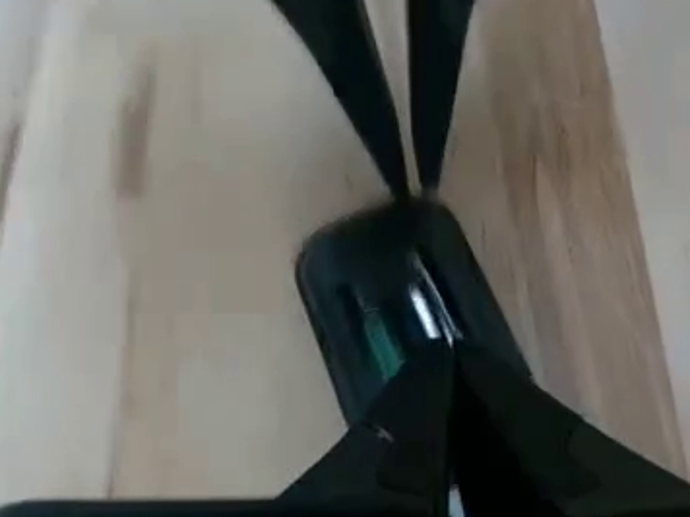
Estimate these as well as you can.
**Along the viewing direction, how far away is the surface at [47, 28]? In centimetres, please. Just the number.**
22.2

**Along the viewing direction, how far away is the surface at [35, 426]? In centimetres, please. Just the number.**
16.7

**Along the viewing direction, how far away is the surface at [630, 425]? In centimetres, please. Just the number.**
13.4

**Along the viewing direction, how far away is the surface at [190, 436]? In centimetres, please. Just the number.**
15.7

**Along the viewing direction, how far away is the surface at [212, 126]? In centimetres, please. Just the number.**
19.1

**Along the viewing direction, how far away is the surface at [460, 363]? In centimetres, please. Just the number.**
9.2

